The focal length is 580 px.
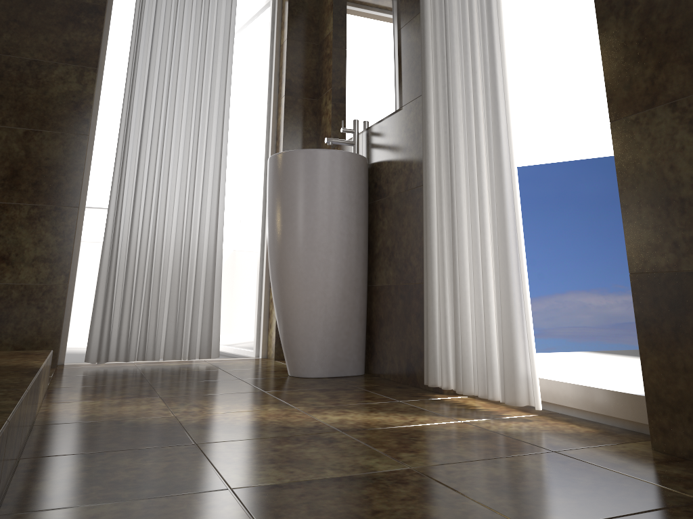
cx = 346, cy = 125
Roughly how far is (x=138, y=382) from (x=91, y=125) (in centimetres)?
142

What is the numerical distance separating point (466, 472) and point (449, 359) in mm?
798

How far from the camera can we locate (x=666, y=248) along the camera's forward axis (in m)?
1.24

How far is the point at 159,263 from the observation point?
282cm

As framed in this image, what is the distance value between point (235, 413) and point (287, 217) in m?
0.92

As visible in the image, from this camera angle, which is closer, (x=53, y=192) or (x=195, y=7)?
(x=53, y=192)

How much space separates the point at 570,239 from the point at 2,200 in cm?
1483

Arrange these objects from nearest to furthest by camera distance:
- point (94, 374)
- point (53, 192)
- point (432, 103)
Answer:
point (432, 103), point (94, 374), point (53, 192)

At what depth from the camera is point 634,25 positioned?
139cm

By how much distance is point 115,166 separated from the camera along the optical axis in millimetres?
2856

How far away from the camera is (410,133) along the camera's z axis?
234 cm

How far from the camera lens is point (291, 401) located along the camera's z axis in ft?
5.79

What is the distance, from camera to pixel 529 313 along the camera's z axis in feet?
5.15

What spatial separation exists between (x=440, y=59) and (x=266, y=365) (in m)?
1.67

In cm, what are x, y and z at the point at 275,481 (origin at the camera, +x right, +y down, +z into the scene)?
(-12, 60, 99)

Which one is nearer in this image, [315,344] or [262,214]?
[315,344]

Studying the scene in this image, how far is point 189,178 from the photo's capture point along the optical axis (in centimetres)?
302

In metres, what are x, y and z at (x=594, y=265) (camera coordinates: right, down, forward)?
(6.27, 3.54, 14.78)

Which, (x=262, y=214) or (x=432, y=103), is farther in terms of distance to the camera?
(x=262, y=214)

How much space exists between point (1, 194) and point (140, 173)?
61 cm

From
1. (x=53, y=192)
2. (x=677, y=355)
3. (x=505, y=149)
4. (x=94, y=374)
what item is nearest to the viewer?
(x=677, y=355)

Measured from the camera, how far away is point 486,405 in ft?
5.67

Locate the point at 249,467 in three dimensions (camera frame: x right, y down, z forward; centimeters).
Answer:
(-18, 63, 107)
